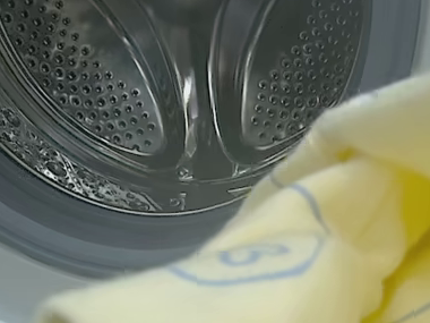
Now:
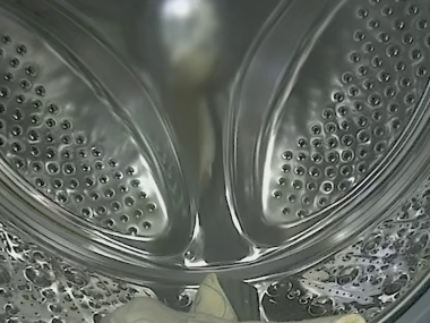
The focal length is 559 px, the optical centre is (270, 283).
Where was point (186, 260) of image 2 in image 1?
[180, 174]
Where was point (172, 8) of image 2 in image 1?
out of view
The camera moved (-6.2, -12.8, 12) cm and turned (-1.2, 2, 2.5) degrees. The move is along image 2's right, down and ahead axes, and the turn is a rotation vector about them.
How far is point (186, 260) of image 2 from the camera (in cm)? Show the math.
In image 1: (180, 174)
Lens distortion: small
With the camera's turn undone = (180, 174) rotated by (1.2, -2, -2.5) degrees = (154, 166)
Shift in y = 166 − 260 = -94 px
Pixels from centre = 166 − 283 = -117 px
Depth = (focal length × move down − pixels from centre × move ahead) / shift = (559 × (-12.8) − (-117) × 12) / (-94) = (-7155.2 − (-1404)) / (-94) = -5751.2 / (-94) = 61.2 cm
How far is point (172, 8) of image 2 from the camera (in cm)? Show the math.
In image 1: out of view, so can't triangulate
Depth ≈ 45.9 cm
